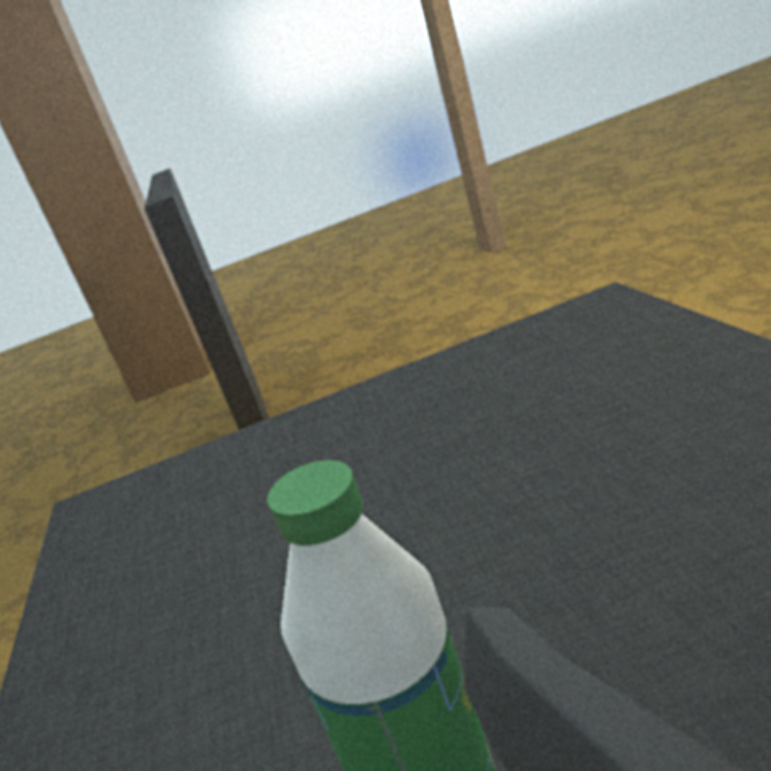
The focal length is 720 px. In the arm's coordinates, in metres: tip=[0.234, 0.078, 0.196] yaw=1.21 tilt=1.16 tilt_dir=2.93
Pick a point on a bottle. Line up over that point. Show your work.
Bottle: at (370, 635)
Going straight down, the gripper lands: below the picture
Offset right in the picture: about 0.014 m
Offset up in the picture: about 0.077 m
Picture right, in the arm's axes = (cos(yaw), sin(yaw)) = (cos(1.21), sin(1.21)) = (0.353, 0.936)
Picture up, in the arm's axes = (-sin(yaw), cos(yaw)) = (-0.936, 0.353)
Move = offset right * picture right + offset up * picture up = 0.014 * (0.353, 0.936) + 0.077 * (-0.936, 0.353) = (-0.067, 0.040) m
Target = tip + move = (0.234, 0.078) + (-0.067, 0.040) = (0.167, 0.118) m
Length of the move = sqrt((-0.067)^2 + 0.040^2) = 0.078 m
Lined up before moving (within 0.02 m)? 0.078 >= 0.02, so no
